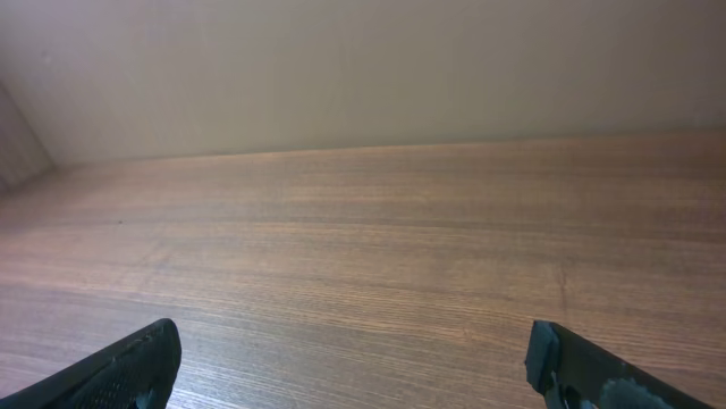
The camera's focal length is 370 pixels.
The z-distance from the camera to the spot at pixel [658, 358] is 10 in.
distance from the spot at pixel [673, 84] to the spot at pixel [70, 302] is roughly 32 in
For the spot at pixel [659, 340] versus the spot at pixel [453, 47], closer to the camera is the spot at pixel [659, 340].
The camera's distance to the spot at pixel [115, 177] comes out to 30 in.
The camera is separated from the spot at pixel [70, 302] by 17 in.
